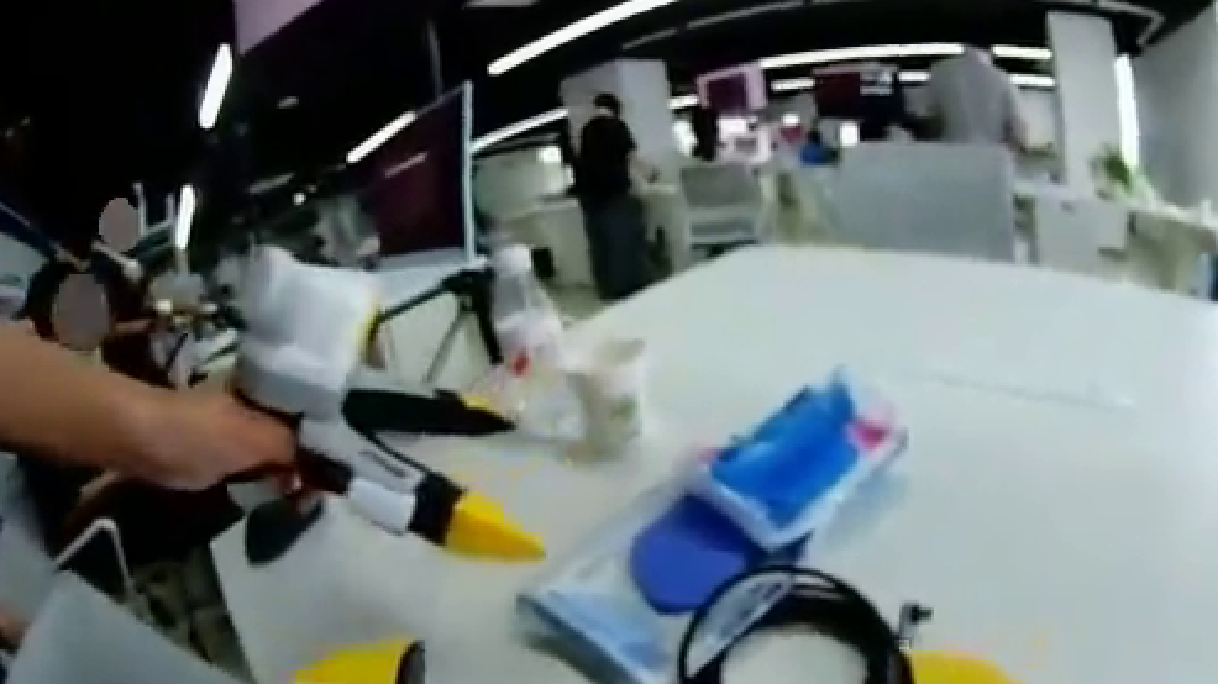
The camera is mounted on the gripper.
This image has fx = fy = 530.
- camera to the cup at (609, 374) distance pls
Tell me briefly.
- Maybe 15.9 inches.
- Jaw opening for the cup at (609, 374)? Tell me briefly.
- 2.1 inches, roughly.
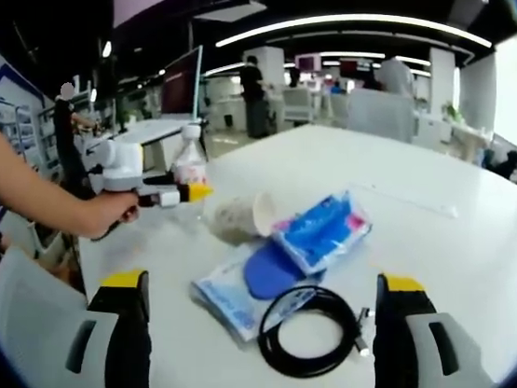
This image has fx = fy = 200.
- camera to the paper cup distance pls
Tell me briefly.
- Maybe 10.8 inches.
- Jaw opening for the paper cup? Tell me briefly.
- 2.0 inches, roughly.
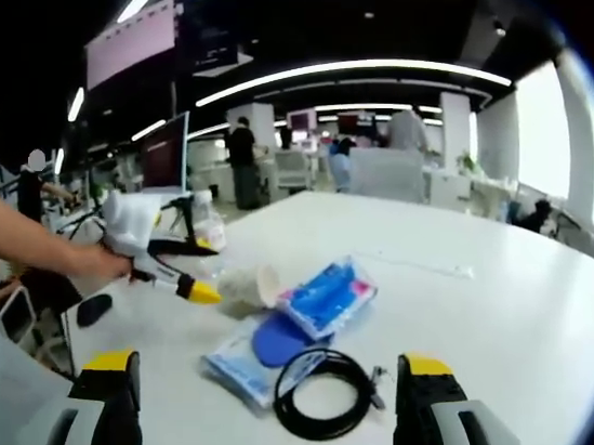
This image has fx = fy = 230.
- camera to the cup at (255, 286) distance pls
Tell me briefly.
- Maybe 12.5 inches.
